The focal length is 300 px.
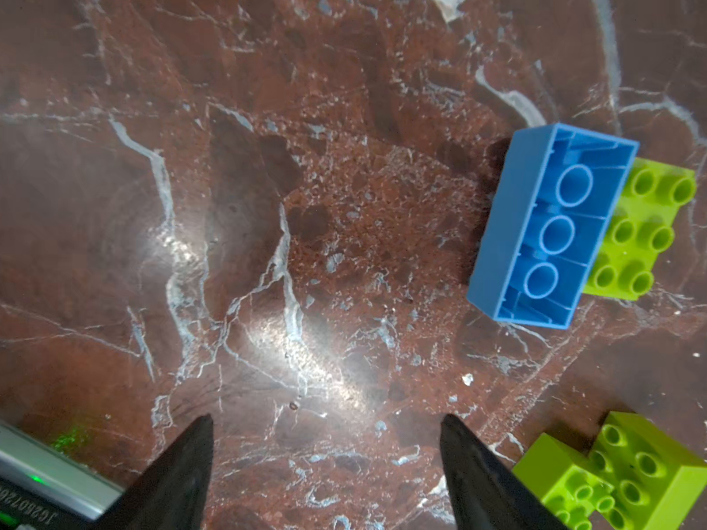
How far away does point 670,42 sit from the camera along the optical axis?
124mm

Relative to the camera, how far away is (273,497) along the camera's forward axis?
150 millimetres

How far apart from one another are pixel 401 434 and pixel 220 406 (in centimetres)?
8.9

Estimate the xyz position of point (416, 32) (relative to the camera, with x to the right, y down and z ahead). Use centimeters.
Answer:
(2.1, -7.5, 10.5)

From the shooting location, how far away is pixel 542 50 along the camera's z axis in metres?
0.12

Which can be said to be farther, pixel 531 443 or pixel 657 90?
pixel 531 443

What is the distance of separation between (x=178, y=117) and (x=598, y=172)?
14.8 centimetres

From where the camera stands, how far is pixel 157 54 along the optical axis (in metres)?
0.09

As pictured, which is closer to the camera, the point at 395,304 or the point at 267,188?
the point at 267,188

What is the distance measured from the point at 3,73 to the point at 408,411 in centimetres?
19.8

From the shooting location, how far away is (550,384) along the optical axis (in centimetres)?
16.1

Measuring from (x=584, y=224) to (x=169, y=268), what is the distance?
15.6 cm

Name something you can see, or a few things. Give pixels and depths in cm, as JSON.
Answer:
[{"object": "green lego", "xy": [642, 230], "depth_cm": 12.1}]

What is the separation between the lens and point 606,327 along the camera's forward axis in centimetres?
15.8

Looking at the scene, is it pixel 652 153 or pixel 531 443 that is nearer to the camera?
pixel 652 153

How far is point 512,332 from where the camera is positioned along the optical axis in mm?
148

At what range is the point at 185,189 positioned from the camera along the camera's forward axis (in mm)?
104

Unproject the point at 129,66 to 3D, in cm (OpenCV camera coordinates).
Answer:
(-7.4, -6.1, 9.1)
